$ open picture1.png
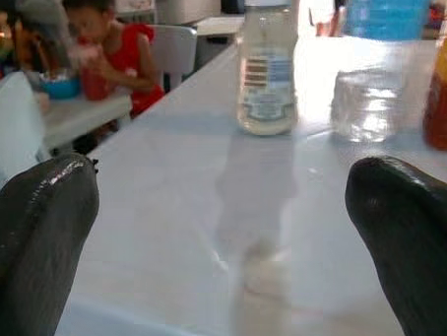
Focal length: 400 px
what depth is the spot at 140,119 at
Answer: 43.9 centimeters
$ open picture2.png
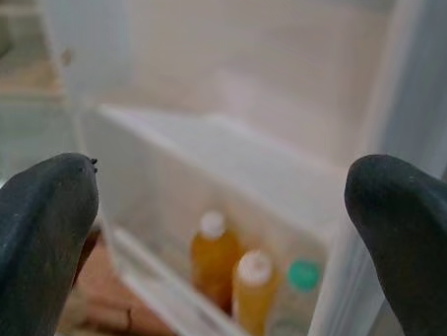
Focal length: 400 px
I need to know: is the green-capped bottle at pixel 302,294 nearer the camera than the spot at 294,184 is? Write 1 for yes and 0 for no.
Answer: 0
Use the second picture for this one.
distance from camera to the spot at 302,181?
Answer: 34.7 centimeters
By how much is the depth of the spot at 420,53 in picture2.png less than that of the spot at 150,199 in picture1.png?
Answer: 10.7 centimeters
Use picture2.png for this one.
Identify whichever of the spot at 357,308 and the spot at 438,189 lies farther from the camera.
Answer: The spot at 357,308
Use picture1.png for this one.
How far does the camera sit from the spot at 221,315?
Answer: 20.5 centimeters
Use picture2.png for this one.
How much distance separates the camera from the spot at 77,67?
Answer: 43.5 centimeters
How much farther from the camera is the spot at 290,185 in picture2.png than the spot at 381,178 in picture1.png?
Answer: 25.8 centimeters
